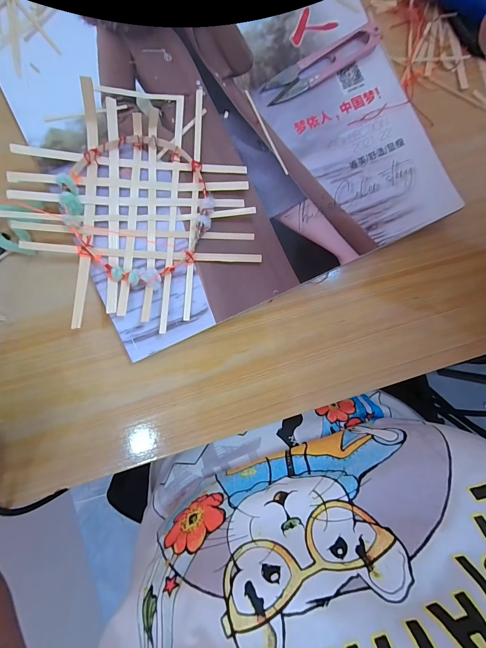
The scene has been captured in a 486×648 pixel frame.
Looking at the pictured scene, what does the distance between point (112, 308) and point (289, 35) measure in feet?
0.844

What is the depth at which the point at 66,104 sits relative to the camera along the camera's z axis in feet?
0.747

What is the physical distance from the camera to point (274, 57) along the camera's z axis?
0.241 meters

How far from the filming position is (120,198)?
0.227 metres

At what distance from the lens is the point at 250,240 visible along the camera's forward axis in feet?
0.781

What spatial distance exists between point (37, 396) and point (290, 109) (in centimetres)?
29.6

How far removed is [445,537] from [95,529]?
671 millimetres

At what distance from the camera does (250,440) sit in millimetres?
258

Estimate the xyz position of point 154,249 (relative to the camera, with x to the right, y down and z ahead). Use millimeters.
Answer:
(-67, -56, 229)

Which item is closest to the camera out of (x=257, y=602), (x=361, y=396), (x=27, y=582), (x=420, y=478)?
(x=257, y=602)

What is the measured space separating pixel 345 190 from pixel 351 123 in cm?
5.6

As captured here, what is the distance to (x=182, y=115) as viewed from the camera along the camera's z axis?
232 mm

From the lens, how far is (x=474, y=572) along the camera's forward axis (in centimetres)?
13.7

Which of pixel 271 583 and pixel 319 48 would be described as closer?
pixel 271 583

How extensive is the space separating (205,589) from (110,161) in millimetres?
277

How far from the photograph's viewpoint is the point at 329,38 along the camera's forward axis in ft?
0.799

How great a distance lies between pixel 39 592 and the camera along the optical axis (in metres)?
0.498

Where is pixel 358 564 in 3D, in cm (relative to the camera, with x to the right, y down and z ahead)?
(5.6, 11.7, 14.7)

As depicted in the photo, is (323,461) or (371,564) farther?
(323,461)

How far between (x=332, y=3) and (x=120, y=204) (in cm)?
23.6

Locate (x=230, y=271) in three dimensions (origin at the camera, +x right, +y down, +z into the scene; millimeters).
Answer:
(-10, -41, 236)

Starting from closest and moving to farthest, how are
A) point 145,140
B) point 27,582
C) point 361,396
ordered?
1. point 145,140
2. point 361,396
3. point 27,582

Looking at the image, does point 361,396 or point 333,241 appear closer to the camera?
point 333,241
